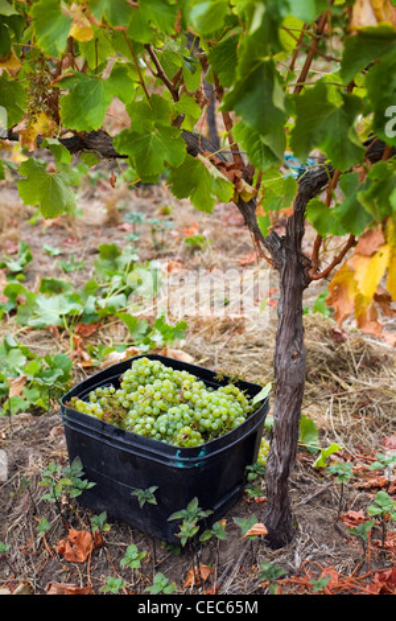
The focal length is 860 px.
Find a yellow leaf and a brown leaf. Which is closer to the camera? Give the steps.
Yellow leaf: at (342, 293), depth ~ 160.6 cm
Brown leaf: at (66, 588), depth ~ 197.8 cm
Compare the depths: 160.6 < 197.8
Closer: yellow leaf
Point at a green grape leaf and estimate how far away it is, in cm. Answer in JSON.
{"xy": [326, 126], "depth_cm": 152.5}
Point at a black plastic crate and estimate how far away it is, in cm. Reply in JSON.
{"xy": [159, 460], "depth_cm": 196.9}
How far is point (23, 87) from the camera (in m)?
1.84
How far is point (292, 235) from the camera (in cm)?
187.8
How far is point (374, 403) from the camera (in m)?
2.74
